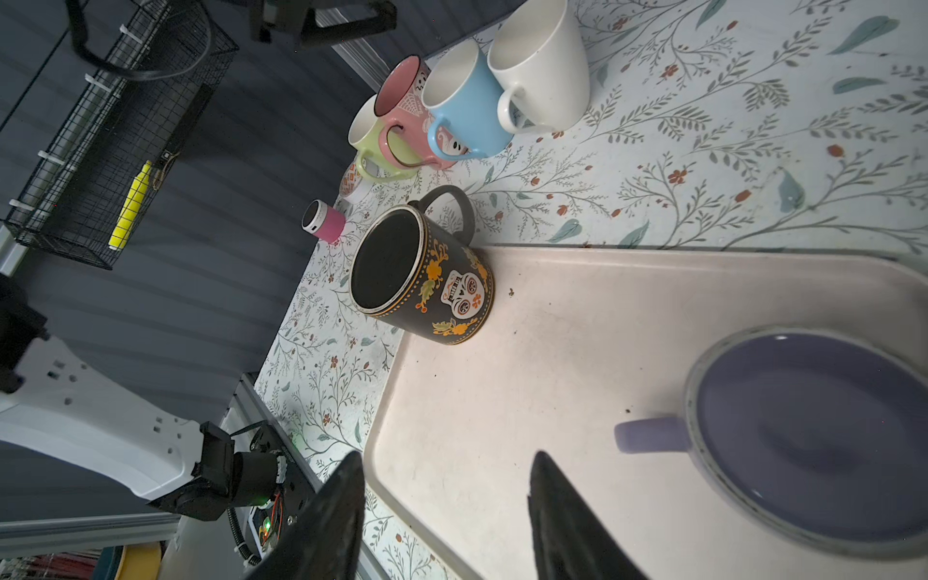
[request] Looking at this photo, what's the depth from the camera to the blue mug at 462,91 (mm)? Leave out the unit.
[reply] 344
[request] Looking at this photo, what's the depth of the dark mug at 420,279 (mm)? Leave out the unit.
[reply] 268
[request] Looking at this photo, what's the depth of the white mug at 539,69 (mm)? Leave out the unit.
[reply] 294
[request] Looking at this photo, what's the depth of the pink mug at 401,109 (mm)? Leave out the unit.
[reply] 400
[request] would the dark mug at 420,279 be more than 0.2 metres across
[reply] nope
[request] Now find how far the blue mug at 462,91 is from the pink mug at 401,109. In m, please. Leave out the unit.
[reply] 0.092
